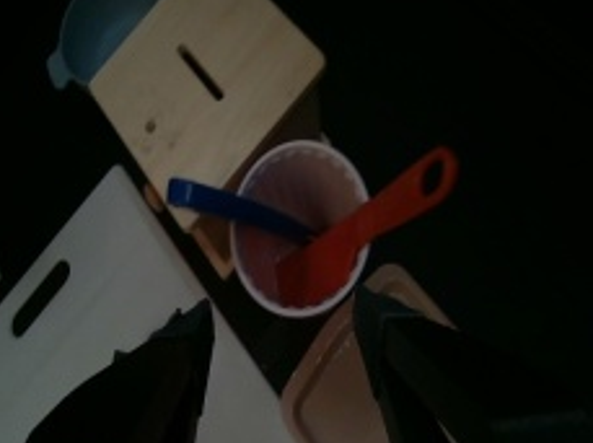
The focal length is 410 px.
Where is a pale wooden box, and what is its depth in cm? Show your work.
Location: (213, 76)
Opposite edges: (138, 26), (261, 153)
Apparent size = √((261 - 138)² + (153 - 26)²) = 177 px
Real size ≈ 14.9 cm
Depth = focal length · real size / apparent size = 410 · 14.9 / 177 = 34.5 cm
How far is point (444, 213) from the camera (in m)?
0.377
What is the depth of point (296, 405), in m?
0.356
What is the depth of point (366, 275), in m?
0.377
